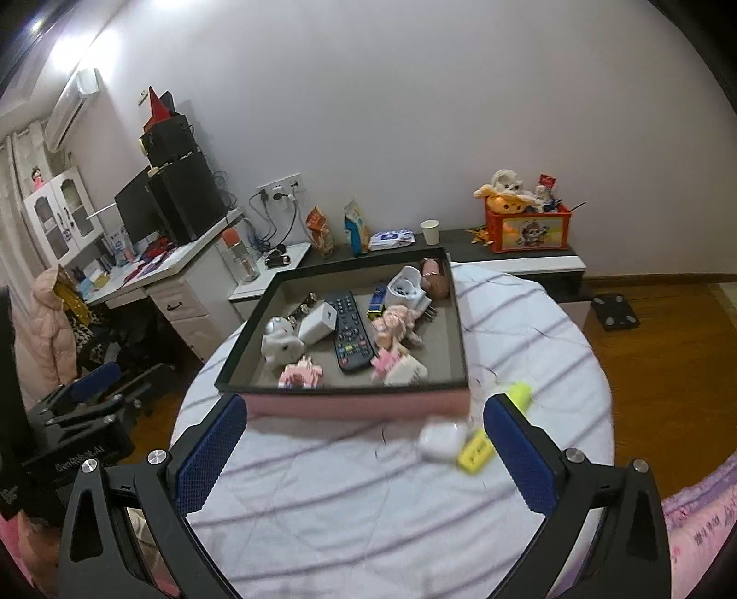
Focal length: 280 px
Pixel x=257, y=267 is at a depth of 48.1 inches.
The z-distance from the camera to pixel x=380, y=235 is 48.5 inches.
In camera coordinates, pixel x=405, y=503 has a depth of 8.1 inches.
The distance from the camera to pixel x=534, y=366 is 10.5 inches.
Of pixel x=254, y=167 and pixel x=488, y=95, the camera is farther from pixel x=254, y=167.
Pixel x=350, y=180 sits 44.3 inches from the camera.
